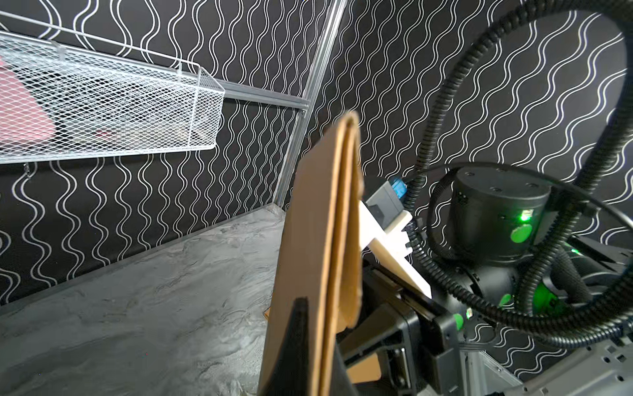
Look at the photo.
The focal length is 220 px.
How far into the scene is point (456, 297), counting from the camera? (Unit: cm) Answer in a sentence. Answer: Looking through the camera, point (456, 297) is about 16.1 centimetres away.
Can you tell me which is farther away, point (239, 321) or point (178, 216)? Answer in a sentence. Answer: In terms of distance to the camera, between point (239, 321) and point (178, 216) the larger belongs to point (178, 216).
Which sits in front relative to the camera, point (379, 108) or point (208, 48)? Answer in a sentence. Answer: In the depth comparison of point (379, 108) and point (208, 48), the closer one is point (208, 48).
What is the direct line distance between point (420, 117) and point (178, 216)? (Unit: cm) Answer in a sentence. Answer: Going straight from point (420, 117) to point (178, 216) covers 72.4 centimetres.
Find the distance between point (420, 117) and the camera. (Unit: cm) Answer in a sentence. Answer: In camera coordinates, point (420, 117) has a depth of 63.1 centimetres.
Checking: how far is point (267, 222) from my camera right now? (Unit: cm) Answer in a sentence. Answer: Point (267, 222) sits 80.1 centimetres from the camera.
